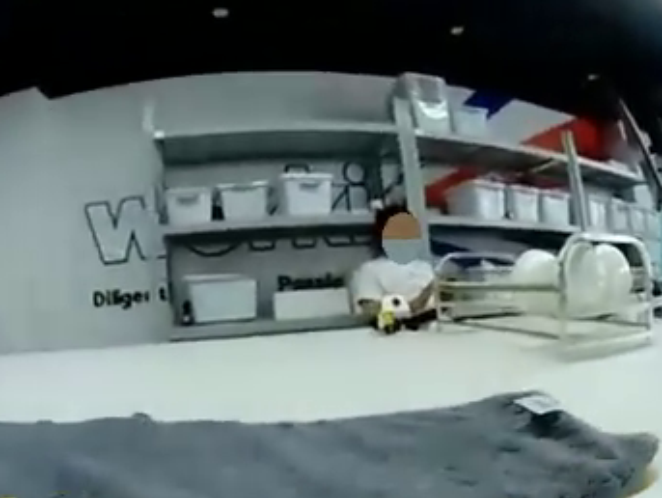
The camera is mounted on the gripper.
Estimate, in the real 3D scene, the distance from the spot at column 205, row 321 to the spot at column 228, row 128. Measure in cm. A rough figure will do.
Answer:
They're about 114 centimetres apart.
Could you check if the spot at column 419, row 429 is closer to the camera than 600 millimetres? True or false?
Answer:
true
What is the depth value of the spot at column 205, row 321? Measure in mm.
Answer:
Close to 2265 millimetres.
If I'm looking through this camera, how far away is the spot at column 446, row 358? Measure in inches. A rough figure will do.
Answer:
The spot at column 446, row 358 sits about 24 inches away.
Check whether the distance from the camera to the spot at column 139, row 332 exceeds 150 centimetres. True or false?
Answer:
true
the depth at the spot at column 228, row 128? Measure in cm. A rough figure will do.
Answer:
Close to 222 centimetres.
